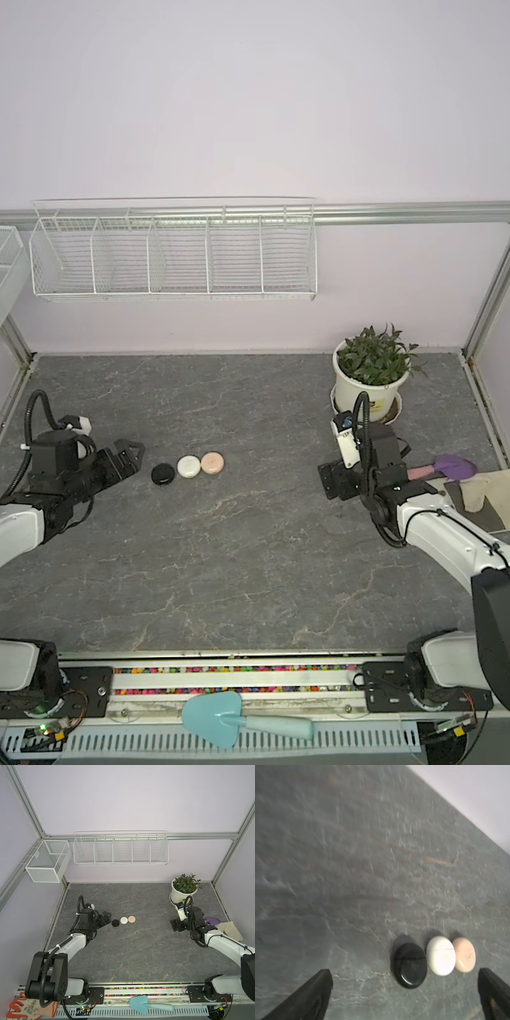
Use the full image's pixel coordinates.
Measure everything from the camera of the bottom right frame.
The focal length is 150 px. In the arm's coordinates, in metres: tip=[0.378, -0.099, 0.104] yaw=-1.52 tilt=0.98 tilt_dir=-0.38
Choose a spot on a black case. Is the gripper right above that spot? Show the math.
Black case: pixel (409, 965)
Going straight down, the gripper lands at: (359, 970)
Offset right in the picture ≈ 0.055 m
Offset up in the picture ≈ 0.004 m
Picture right, in the arm's axes = (cos(yaw), sin(yaw)) = (cos(-1.52), sin(-1.52)) = (0.051, -0.999)
Picture up, in the arm's axes = (-sin(yaw), cos(yaw)) = (0.999, 0.051)
Move = offset right * picture right + offset up * picture up = 0.055 * (0.051, -0.999) + 0.004 * (0.999, 0.051) = (0.007, -0.055) m
Goal = tip + move = (0.378, -0.099) + (0.007, -0.055) = (0.385, -0.154) m
Distance to move = sqrt(0.007^2 + (-0.055)^2) = 0.055 m
Lined up (within 0.02 m)? 0.055 >= 0.02, so no
